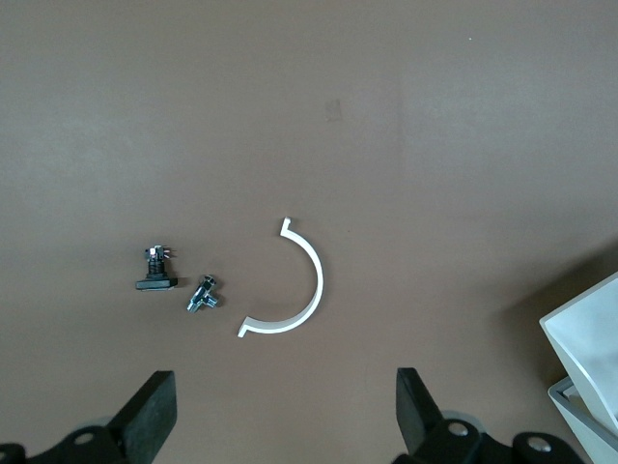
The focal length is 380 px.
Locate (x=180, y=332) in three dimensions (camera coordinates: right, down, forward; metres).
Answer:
(-0.206, 0.150, 0.582)

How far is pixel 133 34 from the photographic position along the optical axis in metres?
0.508

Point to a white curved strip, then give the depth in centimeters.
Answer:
(320,281), 56.2 centimeters

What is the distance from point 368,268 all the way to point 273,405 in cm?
27.3

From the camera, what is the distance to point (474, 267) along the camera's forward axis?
22.61 inches

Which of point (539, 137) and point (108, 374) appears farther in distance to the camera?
point (108, 374)

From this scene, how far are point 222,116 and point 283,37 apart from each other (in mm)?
137

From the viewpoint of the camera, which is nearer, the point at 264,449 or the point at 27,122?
the point at 27,122

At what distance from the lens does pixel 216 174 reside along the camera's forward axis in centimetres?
54.3

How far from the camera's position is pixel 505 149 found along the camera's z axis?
1.787 feet

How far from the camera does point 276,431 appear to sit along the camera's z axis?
0.615 metres

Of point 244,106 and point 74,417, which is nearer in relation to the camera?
point 244,106

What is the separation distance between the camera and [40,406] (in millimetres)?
597

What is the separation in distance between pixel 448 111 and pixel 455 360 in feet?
1.264

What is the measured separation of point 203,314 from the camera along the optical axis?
1.897 feet

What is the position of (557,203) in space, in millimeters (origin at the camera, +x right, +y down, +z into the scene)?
(371, -49, 560)

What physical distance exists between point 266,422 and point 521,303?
454mm

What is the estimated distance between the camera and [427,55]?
1.708 ft
